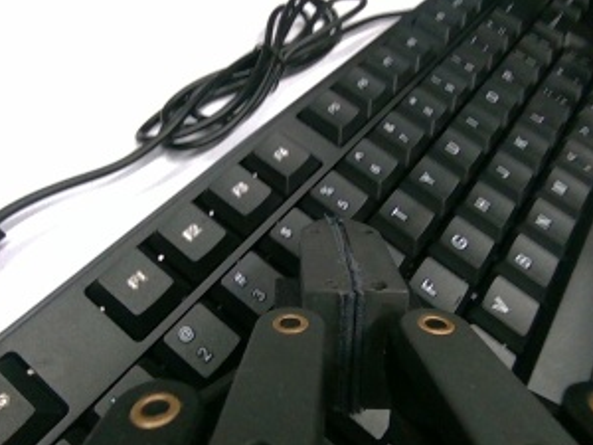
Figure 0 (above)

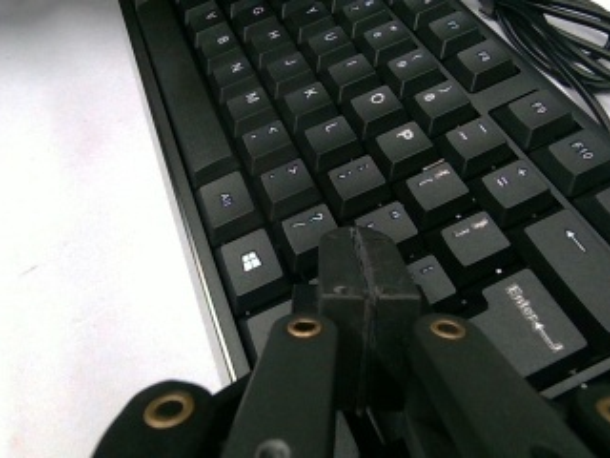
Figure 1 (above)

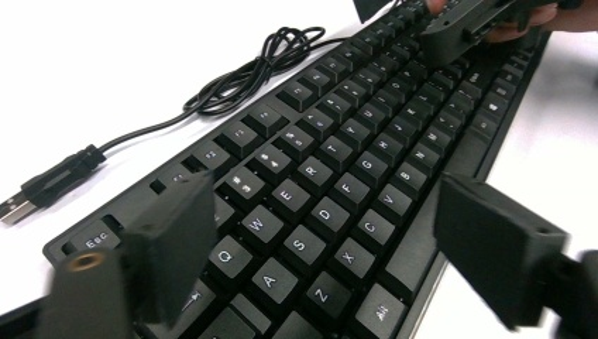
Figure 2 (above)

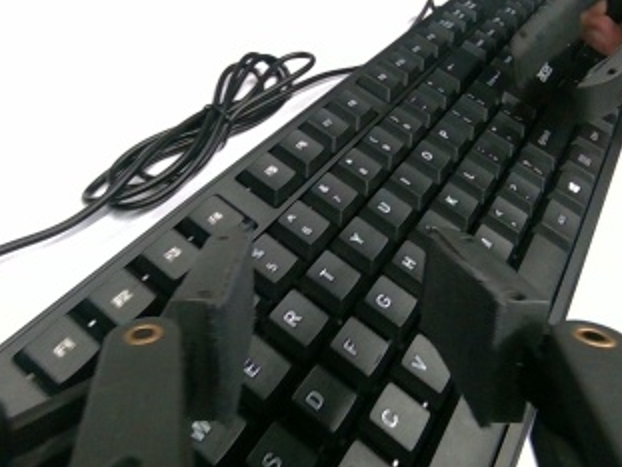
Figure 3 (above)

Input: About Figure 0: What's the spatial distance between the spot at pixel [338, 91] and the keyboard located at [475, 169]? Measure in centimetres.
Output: 5.6 cm
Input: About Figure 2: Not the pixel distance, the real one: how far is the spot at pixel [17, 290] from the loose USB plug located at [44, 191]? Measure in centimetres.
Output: 4.1 cm
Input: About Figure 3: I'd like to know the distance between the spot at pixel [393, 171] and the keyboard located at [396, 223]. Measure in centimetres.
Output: 3.2 cm
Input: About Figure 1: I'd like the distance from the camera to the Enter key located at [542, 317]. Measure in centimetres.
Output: 9.7 cm
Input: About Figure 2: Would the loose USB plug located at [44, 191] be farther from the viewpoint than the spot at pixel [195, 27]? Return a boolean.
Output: false
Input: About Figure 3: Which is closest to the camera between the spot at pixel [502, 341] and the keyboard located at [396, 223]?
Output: the spot at pixel [502, 341]
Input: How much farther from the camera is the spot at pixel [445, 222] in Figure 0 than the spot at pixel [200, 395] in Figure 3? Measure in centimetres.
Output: 6.5 cm
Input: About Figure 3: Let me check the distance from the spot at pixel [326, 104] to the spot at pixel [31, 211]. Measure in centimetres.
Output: 12.2 cm
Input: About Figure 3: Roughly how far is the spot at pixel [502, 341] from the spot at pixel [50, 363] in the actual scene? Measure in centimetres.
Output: 10.3 cm
